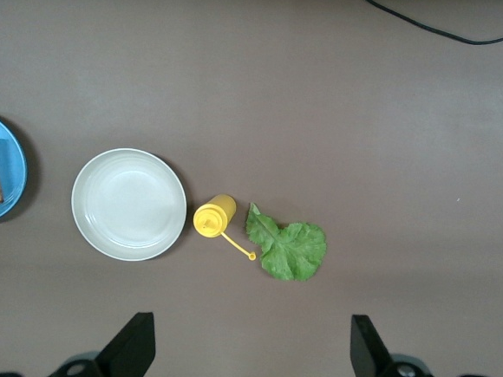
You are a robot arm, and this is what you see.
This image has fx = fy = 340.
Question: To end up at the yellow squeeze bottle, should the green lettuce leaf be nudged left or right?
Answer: left

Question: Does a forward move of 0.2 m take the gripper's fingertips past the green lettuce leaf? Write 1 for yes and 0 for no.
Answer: 0

